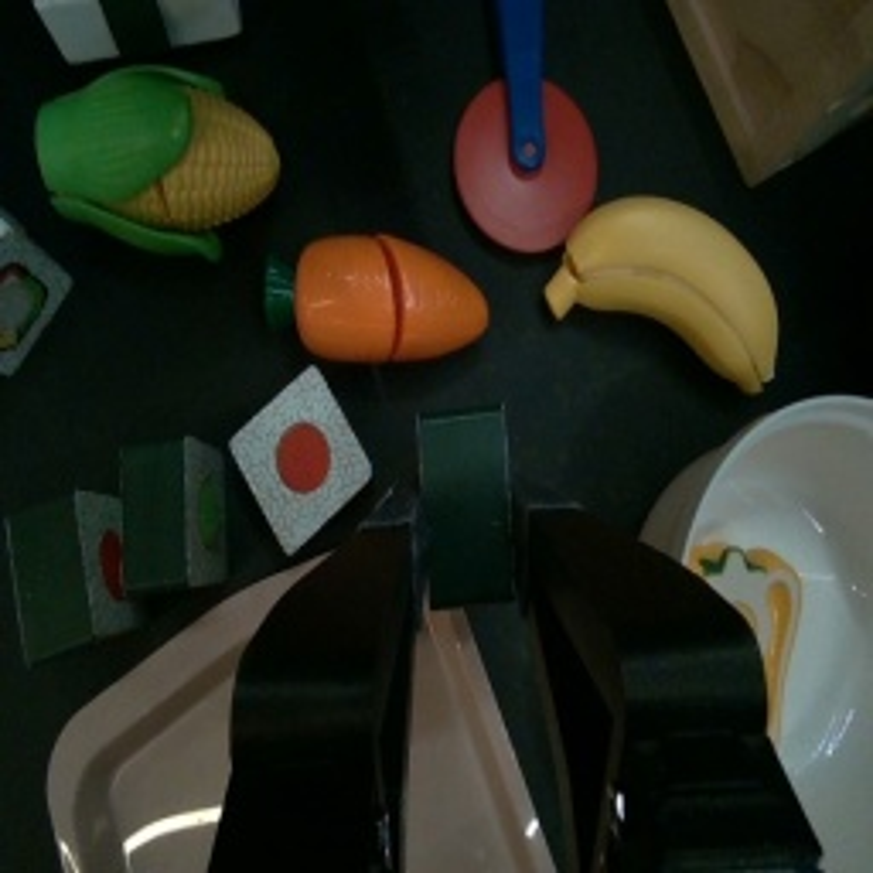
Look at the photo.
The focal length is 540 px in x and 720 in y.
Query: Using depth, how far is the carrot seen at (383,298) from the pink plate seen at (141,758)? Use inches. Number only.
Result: 5.5
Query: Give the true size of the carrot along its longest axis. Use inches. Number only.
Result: 2.4
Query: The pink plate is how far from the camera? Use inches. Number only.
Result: 7.0
